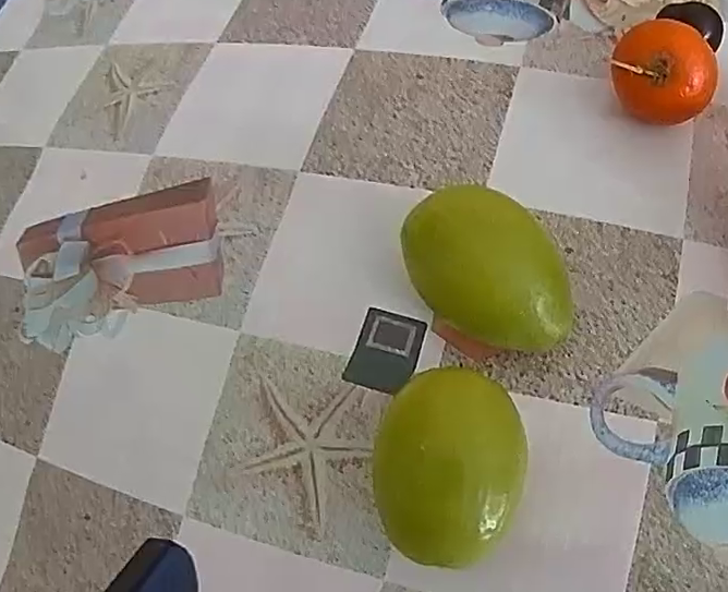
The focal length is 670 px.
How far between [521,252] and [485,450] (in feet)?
0.176

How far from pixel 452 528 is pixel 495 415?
2.9 cm

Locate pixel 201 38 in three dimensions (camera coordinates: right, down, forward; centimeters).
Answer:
(-7.7, -11.7, 28.4)

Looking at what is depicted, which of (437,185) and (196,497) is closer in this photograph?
(196,497)

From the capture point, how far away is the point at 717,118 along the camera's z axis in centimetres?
21.3

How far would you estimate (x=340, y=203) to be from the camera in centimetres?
23.0

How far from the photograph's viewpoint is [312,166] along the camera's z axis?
0.239 m

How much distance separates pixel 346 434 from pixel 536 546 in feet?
0.214

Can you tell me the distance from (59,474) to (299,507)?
0.092m

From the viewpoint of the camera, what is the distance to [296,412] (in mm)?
204

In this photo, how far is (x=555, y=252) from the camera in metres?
0.178

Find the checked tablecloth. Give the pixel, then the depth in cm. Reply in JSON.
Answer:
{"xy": [282, 104], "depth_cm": 25.5}

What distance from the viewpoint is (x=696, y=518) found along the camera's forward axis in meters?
0.163

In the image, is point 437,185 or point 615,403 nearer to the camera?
point 615,403

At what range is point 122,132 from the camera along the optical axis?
271 millimetres

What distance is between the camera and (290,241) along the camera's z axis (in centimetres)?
22.8

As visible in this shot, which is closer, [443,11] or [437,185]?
[437,185]

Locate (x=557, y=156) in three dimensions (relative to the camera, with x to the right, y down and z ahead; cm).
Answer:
(6.5, -4.9, 22.0)
